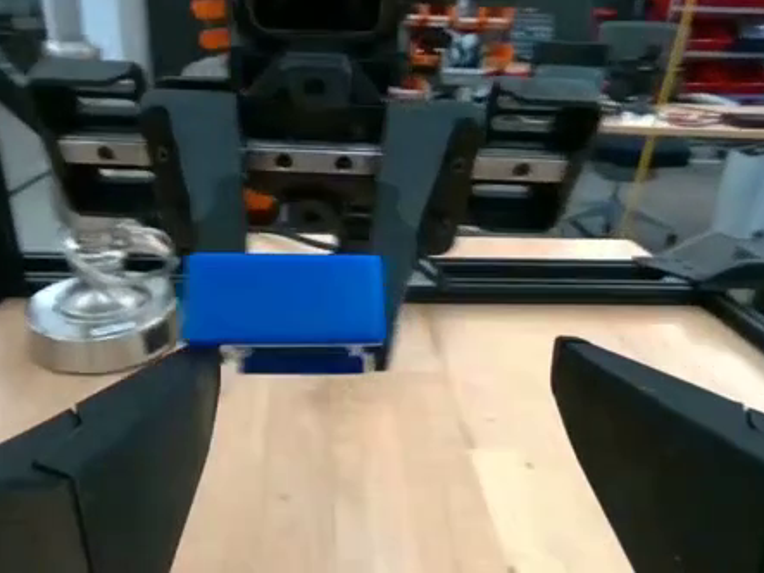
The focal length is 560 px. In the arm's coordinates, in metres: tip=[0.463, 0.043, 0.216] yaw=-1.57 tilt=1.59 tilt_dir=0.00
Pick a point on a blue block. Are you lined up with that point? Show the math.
Blue block: at (264, 299)
Spot straight below the gripper: (383, 358)
Error right in the image: about -0.022 m
Error up in the image: about -0.004 m
Image right, in the arm's axes = (cos(yaw), sin(yaw)) = (cos(-1.57), sin(-1.57)) = (0.001, -1.000)
Image up, in the arm's axes = (-sin(yaw), cos(yaw)) = (1.000, 0.001)
Move = error right * image right + error up * image up = -0.022 * (0.001, -1.000) + (-0.004) * (1.000, 0.001) = (-0.004, 0.022) m
Target = tip + move = (0.463, 0.043) + (-0.004, 0.022) = (0.459, 0.065) m
Length of the move = sqrt((-0.004)^2 + 0.022^2) = 0.022 m
Lined up (within 0.02 m)? 0.022 >= 0.02, so no
